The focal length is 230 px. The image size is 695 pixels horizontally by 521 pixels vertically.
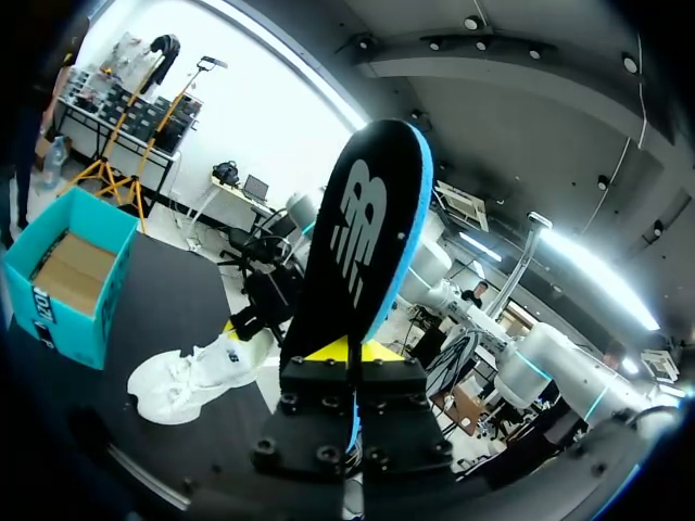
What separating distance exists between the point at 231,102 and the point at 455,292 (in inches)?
127.75

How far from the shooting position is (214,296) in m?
0.69

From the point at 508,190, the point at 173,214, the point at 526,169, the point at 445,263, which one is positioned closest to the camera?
the point at 445,263

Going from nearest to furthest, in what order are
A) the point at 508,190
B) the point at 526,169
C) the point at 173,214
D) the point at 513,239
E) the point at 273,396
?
the point at 273,396 < the point at 173,214 < the point at 526,169 < the point at 508,190 < the point at 513,239

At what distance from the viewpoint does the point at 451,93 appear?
2.48m

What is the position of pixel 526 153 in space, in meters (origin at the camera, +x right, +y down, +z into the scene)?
(2.551, -1.498, 2.392)

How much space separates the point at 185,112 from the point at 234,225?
6.275 feet

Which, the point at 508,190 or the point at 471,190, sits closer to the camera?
the point at 508,190

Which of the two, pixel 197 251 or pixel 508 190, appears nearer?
pixel 197 251

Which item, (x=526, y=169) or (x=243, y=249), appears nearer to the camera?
(x=243, y=249)

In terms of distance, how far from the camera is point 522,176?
2.89m

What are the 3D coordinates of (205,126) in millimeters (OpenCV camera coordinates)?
(-1913, -1683, 2176)

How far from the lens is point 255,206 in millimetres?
2501

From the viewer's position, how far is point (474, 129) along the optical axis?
2.88m

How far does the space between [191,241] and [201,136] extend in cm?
139.6

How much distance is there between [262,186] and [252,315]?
295.9 centimetres

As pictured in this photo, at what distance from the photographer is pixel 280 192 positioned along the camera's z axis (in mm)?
3351

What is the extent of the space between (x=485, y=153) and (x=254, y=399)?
431.3cm

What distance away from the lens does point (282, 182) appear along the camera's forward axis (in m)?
3.29

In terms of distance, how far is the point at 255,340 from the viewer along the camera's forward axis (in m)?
0.36

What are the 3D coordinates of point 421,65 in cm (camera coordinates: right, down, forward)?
(75.9, -207.8, 177.4)

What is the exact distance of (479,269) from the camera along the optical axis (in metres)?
5.41

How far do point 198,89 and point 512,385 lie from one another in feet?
11.83
